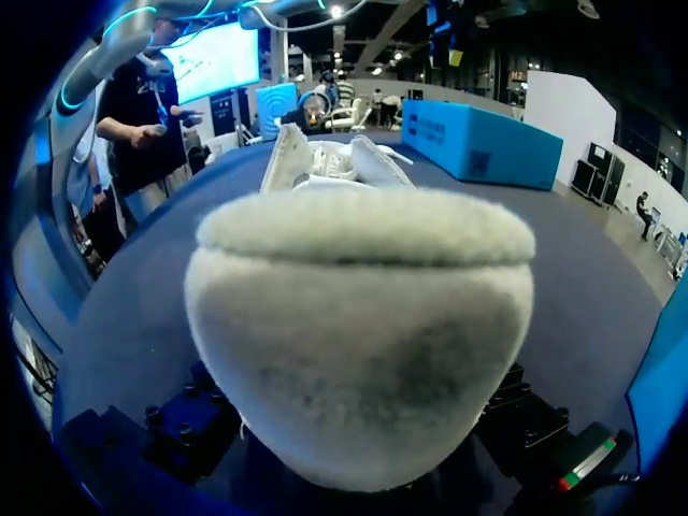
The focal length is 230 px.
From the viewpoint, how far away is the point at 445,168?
0.395 m

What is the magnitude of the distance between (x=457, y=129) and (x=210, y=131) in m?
5.181

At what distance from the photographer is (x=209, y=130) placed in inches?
131.78

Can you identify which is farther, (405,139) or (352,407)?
(405,139)

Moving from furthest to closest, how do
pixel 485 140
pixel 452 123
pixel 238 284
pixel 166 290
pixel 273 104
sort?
pixel 273 104
pixel 452 123
pixel 485 140
pixel 166 290
pixel 238 284

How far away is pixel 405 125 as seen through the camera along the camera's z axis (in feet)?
1.805

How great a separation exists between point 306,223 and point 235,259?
0.050 ft

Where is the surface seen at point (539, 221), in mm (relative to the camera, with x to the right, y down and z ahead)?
(277, -65, 263)

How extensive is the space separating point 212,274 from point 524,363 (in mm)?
173

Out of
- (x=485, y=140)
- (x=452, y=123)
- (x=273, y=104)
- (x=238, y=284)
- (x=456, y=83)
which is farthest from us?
(x=456, y=83)

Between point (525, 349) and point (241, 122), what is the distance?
16.031ft

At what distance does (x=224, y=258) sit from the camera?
38 mm

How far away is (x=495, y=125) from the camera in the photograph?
0.287 meters

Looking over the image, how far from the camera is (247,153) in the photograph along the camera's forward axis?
24.55 inches

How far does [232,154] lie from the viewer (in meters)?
0.659

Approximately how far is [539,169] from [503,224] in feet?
1.711

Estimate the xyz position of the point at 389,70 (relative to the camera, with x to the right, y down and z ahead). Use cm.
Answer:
(79.4, -502.1, 421.5)

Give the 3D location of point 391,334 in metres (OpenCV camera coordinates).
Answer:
(0.005, 0.012, 0.036)

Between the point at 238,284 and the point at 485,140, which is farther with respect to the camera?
the point at 485,140

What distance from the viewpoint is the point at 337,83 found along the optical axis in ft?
8.334

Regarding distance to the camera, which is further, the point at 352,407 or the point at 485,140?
the point at 485,140

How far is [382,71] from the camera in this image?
4.260 metres

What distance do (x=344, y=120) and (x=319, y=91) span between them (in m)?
0.595
